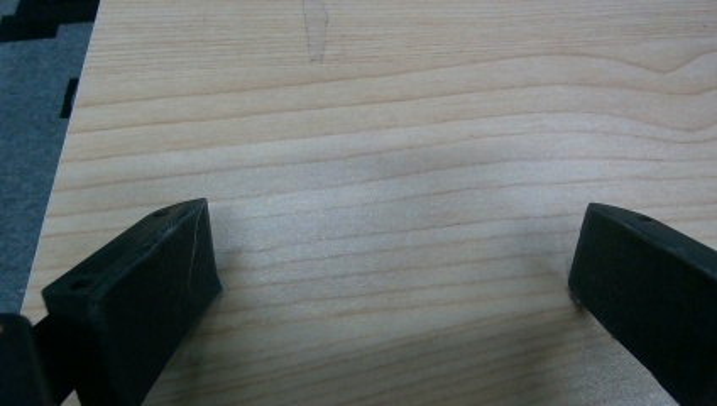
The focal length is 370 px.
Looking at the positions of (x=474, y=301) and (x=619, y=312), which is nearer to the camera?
(x=619, y=312)

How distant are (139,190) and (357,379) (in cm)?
8.4

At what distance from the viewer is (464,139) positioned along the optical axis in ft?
0.38

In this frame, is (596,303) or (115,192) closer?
(596,303)

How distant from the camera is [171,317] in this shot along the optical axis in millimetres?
69

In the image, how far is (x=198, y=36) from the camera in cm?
13.7

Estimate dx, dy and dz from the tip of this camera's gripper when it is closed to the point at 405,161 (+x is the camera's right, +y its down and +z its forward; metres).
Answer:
(0.005, -0.020, 0.000)

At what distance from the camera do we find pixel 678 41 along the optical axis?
13.3 centimetres

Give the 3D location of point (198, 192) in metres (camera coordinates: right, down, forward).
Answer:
(-0.048, -0.003, 0.110)

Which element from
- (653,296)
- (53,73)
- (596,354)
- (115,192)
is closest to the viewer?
(653,296)

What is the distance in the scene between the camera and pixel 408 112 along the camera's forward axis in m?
0.12

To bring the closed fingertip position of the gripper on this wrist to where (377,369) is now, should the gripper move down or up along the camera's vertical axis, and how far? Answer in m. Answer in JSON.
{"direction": "down", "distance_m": 0.033}

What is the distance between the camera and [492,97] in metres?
0.12

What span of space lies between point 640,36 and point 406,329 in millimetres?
137

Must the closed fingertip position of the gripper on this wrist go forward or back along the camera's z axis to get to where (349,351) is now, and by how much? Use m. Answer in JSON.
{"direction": "back", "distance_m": 0.022}

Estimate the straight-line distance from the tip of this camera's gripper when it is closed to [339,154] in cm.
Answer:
2.8

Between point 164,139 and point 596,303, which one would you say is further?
point 164,139

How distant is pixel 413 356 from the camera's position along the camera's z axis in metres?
0.09

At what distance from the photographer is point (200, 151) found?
0.380 ft

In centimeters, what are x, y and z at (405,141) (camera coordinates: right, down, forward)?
(1.5, -2.0, 11.6)

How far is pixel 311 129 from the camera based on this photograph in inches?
4.67

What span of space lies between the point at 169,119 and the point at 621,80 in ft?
0.51

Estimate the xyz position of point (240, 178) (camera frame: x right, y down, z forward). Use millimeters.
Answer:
(-36, -8, 112)

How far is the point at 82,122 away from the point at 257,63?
6.1 centimetres

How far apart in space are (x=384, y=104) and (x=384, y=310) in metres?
0.07

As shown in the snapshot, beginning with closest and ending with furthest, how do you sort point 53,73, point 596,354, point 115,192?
point 596,354 → point 115,192 → point 53,73

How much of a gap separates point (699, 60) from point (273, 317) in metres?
0.17
